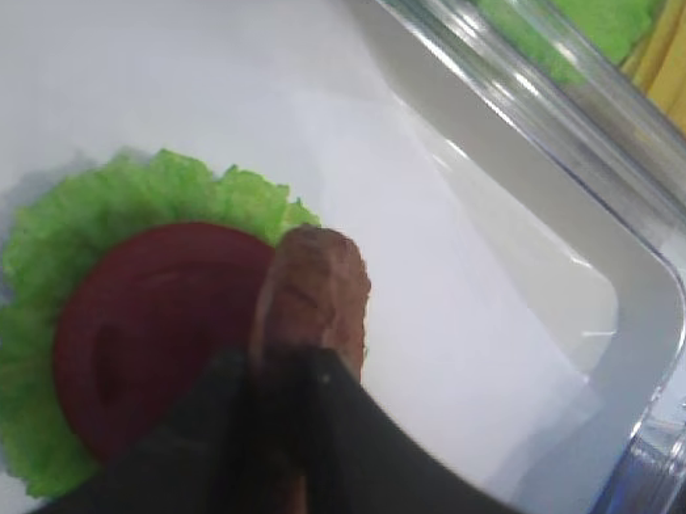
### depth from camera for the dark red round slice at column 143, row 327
roughly 19 centimetres

